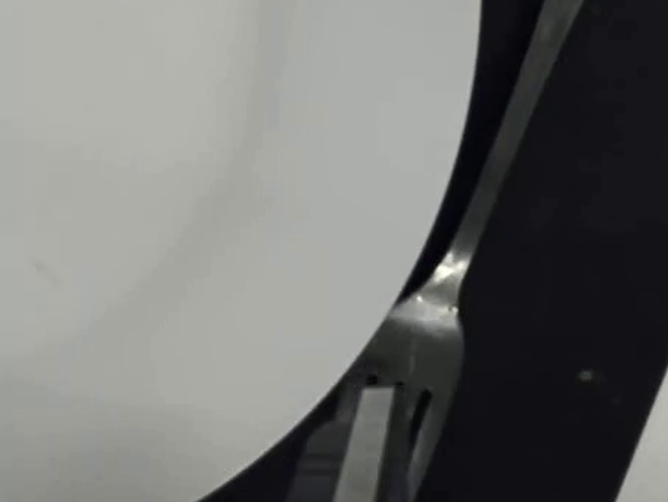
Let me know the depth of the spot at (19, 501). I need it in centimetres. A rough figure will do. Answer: approximately 22 centimetres
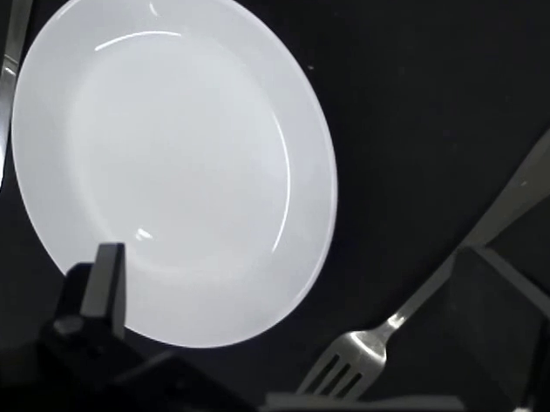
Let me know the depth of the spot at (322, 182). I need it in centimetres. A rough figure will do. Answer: approximately 27 centimetres
